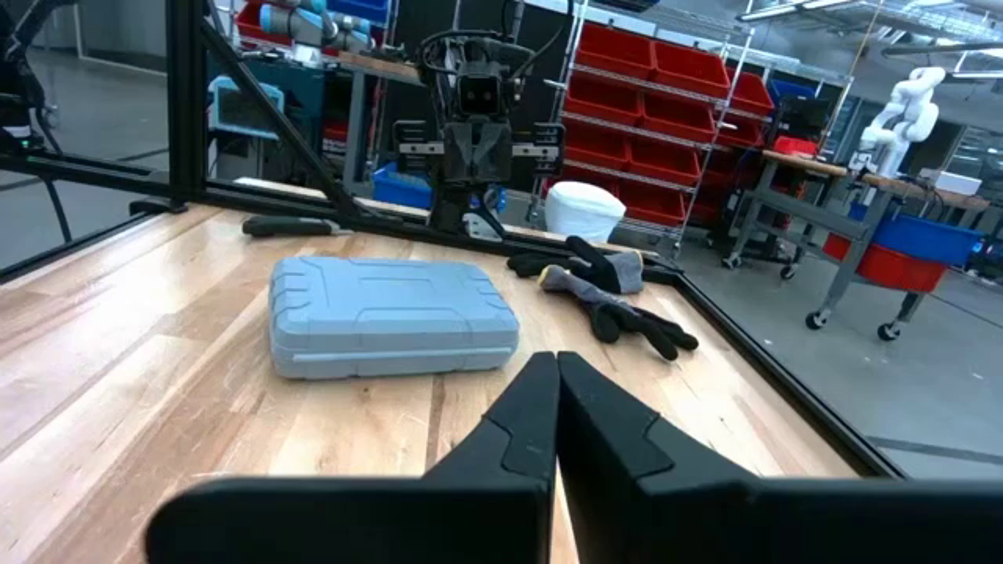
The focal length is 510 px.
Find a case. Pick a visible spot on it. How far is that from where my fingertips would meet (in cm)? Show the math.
Where the fingertips would meet: pixel (554, 370), depth ≈ 10.9 cm
Case: pixel (392, 318), depth ≈ 37.9 cm
Forward = object depth - fingertip depth = 37.9 - 10.9 = 27.0 cm
Right of the fingertips ≈ -9.5 cm
Down from the fingertips ≈ 0.7 cm
Total distance = √(forward² + right² + down²) = √(27.0² + (-9.5)² + 0.7²) = 28.6 cm
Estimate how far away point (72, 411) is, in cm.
29.4
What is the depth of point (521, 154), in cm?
56.6
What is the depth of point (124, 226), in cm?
54.4
